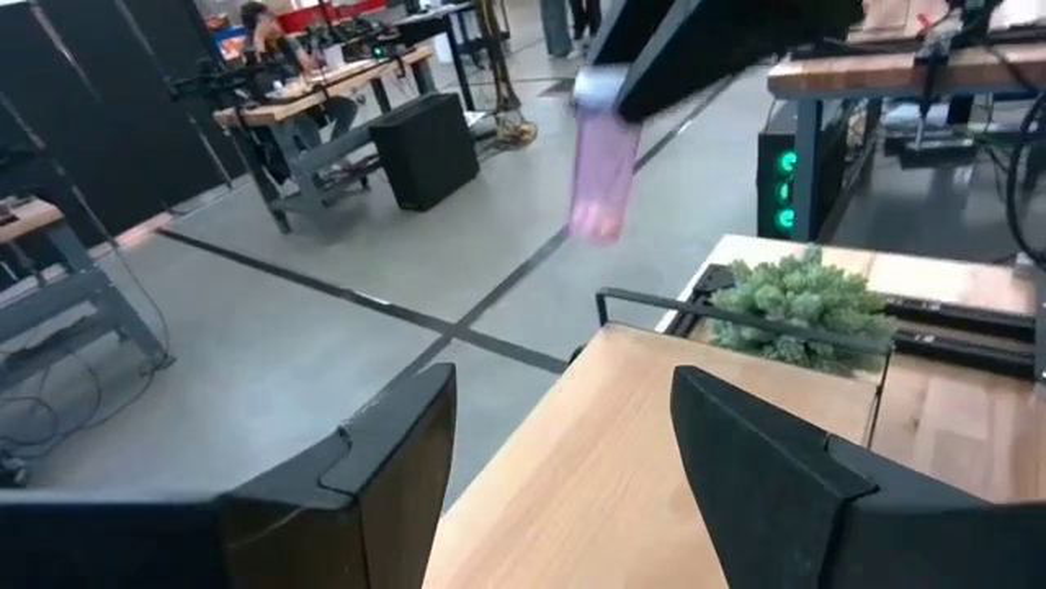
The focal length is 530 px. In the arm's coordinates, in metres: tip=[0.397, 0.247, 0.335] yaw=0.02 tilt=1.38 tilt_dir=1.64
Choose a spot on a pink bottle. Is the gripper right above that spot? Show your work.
Pink bottle: pixel (603, 172)
Spot straight below the gripper: below the image
Offset right in the image: about 0.019 m
Offset up in the image: about 0.088 m
Image right, in the arm's axes = (cos(yaw), sin(yaw)) = (cos(0.02), sin(0.02)) = (1.000, 0.020)
Image up, in the arm's axes = (-sin(yaw), cos(yaw)) = (-0.020, 1.000)
Move = offset right * image right + offset up * image up = 0.019 * (1.000, 0.020) + 0.088 * (-0.020, 1.000) = (0.017, 0.088) m
Target = tip + move = (0.397, 0.247) + (0.017, 0.088) = (0.414, 0.335) m
Length of the move = sqrt(0.017^2 + 0.088^2) = 0.090 m
Lined up (within 0.02 m)? 0.090 >= 0.02, so no
